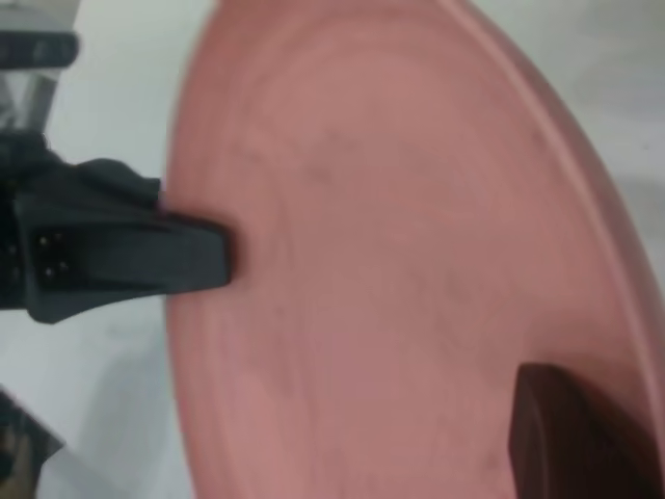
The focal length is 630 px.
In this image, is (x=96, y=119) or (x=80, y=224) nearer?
(x=80, y=224)

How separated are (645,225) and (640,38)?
95 millimetres

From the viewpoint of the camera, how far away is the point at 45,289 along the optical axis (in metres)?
0.25

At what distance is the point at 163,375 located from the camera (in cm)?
52.9

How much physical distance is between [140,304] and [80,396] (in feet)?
0.40

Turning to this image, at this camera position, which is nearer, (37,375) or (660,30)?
(660,30)

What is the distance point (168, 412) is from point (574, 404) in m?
0.45

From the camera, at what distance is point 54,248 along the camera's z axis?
0.25m

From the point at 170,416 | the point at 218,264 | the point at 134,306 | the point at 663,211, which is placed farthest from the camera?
the point at 134,306

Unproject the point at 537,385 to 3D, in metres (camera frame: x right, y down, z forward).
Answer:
(0.038, 0.024, 0.115)

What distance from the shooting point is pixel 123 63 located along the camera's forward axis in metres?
0.70

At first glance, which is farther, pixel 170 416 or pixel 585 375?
pixel 170 416

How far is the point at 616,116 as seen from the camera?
1.029ft

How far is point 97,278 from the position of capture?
10.03 inches

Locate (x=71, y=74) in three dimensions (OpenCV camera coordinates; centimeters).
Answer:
(-31.9, -22.5, 79.6)

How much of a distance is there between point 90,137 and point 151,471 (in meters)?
0.39

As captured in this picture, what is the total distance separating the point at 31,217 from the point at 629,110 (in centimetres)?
27.4

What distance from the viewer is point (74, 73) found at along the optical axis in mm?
790

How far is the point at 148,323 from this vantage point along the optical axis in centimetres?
56.2

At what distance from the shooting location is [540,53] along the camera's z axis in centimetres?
35.0

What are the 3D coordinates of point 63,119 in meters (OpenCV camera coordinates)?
(-0.323, -0.167, 0.783)

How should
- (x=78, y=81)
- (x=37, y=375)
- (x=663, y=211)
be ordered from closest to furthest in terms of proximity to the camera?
1. (x=663, y=211)
2. (x=37, y=375)
3. (x=78, y=81)

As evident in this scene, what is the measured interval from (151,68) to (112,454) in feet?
1.25
